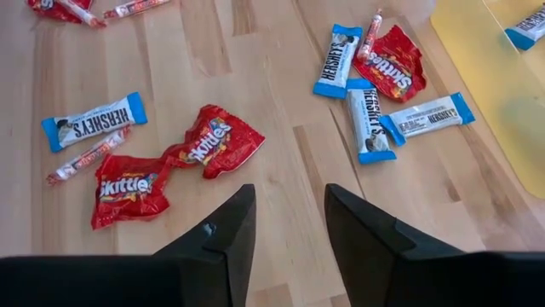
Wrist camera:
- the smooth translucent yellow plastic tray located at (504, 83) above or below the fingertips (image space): above
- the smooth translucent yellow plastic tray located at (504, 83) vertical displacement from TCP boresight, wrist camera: up: 2.5 cm
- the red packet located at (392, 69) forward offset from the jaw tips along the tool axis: 21.3 cm
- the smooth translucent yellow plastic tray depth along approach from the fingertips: 16.3 cm
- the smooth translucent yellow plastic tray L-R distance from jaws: right: 20.4 cm
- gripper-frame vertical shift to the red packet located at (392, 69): up: 3.4 cm
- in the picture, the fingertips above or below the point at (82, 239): above
